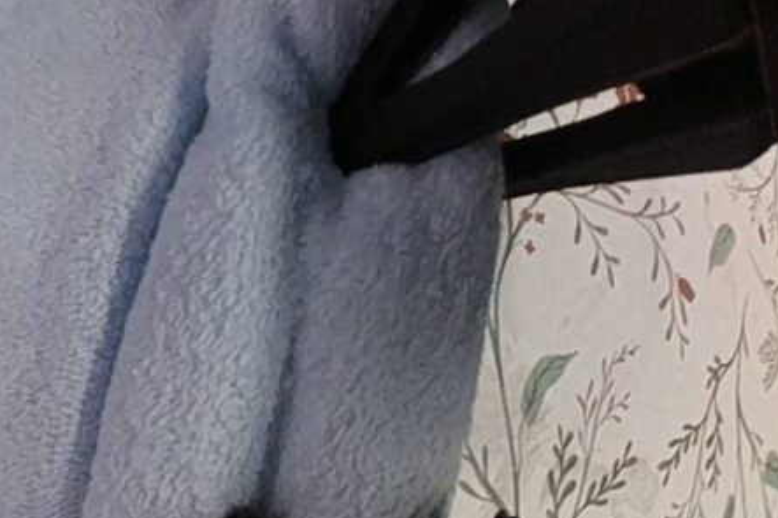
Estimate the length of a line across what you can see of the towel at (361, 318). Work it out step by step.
Real size ≈ 6.2 cm
Edges: (146, 267), (480, 347)
Size in pixels = √((480 - 146)² + (347 - 267)²) = 343 px
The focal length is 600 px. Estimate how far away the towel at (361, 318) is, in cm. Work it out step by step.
Depth = focal length × real size / size in pixels = 600 × 6.2 / 343 = 10.8 cm
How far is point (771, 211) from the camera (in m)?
0.232
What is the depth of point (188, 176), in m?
0.110
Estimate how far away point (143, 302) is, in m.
0.101
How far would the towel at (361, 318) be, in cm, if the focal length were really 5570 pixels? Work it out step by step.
Depth = focal length × real size / size in pixels = 5570 × 6.2 / 343 = 100.7 cm
